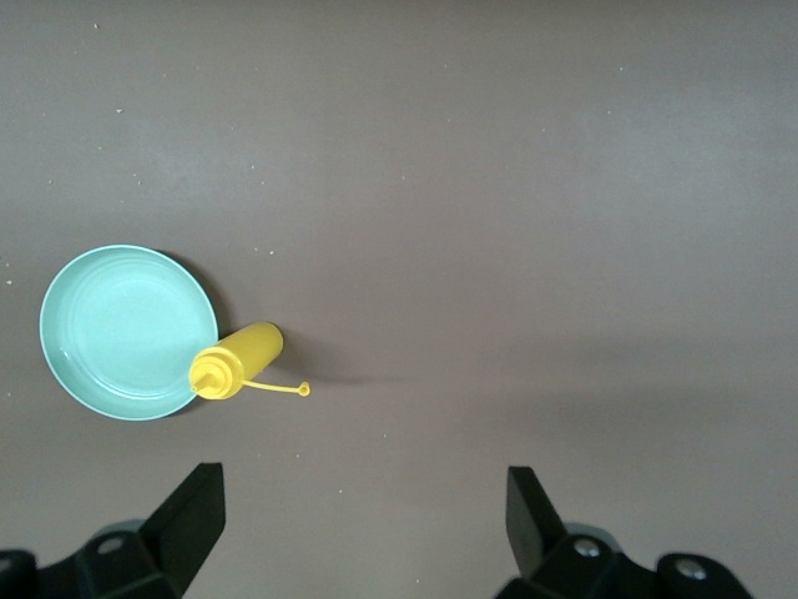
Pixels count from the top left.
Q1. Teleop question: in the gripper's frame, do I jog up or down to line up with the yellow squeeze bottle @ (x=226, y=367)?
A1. down

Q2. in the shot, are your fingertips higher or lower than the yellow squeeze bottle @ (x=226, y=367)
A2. lower

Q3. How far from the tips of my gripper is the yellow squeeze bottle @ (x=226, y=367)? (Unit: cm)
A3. 27.6

